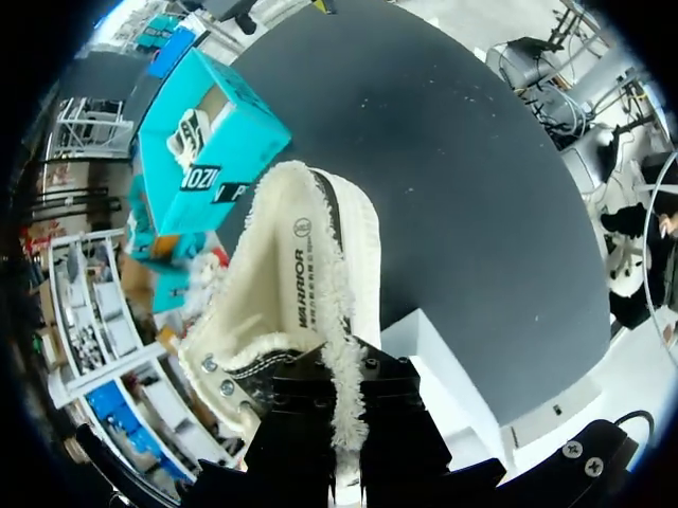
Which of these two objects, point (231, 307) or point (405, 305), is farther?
point (405, 305)

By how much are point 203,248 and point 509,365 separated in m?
1.800

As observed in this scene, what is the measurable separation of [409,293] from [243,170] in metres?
0.360

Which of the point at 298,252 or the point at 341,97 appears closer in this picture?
the point at 298,252

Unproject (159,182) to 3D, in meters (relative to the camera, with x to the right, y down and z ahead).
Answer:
(-0.426, -0.177, 0.359)

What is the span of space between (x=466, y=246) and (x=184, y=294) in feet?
5.592

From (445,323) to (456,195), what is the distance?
0.206 m

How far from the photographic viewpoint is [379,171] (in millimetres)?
333

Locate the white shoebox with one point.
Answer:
(445, 361)

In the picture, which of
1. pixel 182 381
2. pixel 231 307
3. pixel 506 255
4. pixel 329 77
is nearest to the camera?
pixel 231 307

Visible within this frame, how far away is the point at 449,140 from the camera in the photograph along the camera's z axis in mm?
288

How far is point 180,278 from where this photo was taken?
1235 mm

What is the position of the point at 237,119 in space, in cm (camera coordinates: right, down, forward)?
(-14.9, -19.7, 24.1)

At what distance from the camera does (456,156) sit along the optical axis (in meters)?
0.290

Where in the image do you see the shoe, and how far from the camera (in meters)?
[298, 287], 0.129 meters

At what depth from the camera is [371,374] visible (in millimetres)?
80

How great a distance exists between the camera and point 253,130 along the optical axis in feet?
0.929

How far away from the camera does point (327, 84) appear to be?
0.329 m

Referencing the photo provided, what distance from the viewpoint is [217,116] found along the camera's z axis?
416 millimetres
